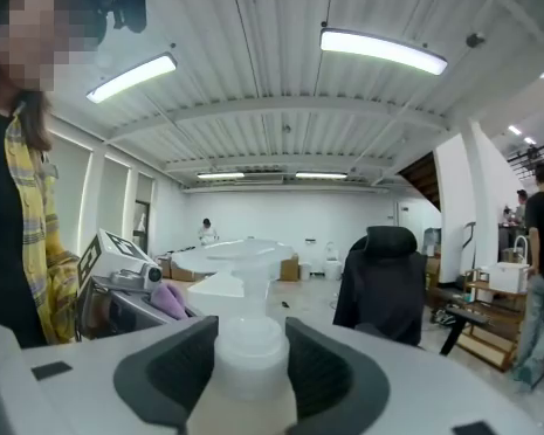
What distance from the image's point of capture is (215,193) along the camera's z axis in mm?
5523

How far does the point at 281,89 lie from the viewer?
2.07m

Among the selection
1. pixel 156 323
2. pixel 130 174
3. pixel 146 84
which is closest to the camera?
pixel 156 323

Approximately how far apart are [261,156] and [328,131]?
5.197 feet

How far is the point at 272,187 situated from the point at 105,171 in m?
4.26

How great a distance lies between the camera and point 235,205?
548.4 centimetres

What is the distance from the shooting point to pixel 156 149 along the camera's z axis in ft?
11.09

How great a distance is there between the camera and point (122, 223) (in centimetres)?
331.7

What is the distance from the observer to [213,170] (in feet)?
14.69

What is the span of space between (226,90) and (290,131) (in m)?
1.38

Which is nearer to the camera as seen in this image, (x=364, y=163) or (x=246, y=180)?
(x=364, y=163)

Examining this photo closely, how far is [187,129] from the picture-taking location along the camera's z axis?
2.81 metres

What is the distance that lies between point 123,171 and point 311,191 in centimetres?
515.8

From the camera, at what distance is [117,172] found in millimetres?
3120

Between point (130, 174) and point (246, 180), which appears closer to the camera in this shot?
point (130, 174)

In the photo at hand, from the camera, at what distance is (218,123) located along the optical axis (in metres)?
2.74

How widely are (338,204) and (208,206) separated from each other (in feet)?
13.41

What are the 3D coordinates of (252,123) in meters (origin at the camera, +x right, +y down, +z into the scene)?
(-0.306, -1.589, 2.798)

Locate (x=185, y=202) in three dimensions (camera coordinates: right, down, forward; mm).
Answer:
(-2881, -526, 5484)

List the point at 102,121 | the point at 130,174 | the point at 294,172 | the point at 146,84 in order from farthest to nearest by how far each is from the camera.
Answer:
the point at 294,172 > the point at 130,174 > the point at 102,121 > the point at 146,84

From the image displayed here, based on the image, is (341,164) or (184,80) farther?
(341,164)

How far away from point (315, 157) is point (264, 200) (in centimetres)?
212.8

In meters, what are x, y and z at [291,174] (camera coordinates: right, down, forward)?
(0.569, -1.205, 4.970)
